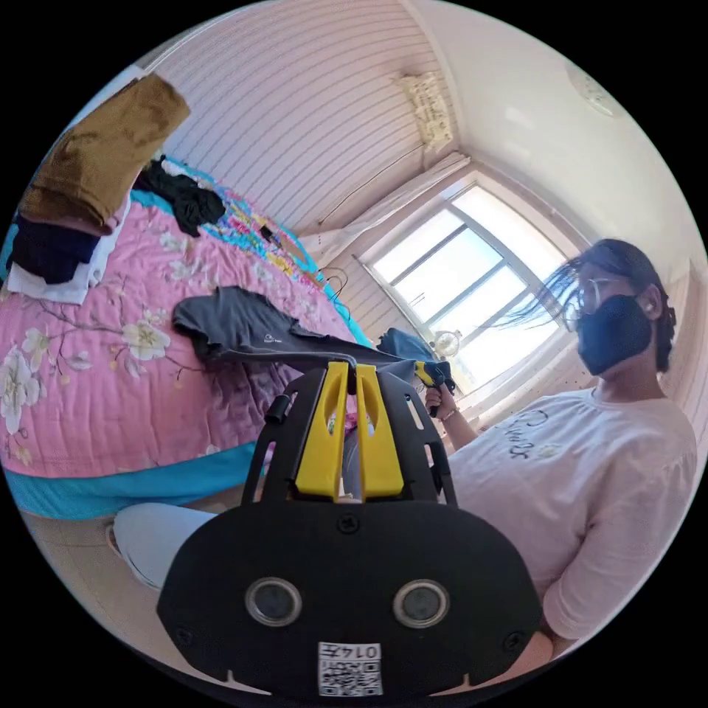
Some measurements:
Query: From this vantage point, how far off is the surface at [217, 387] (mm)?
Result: 371 millimetres
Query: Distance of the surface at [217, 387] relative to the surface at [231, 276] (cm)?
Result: 47.2 centimetres
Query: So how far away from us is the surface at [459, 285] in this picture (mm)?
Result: 1984 millimetres
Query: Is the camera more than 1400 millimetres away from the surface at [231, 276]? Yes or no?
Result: No
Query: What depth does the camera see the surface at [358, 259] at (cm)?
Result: 229.5 centimetres
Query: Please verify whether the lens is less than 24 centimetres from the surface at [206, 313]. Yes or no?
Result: No
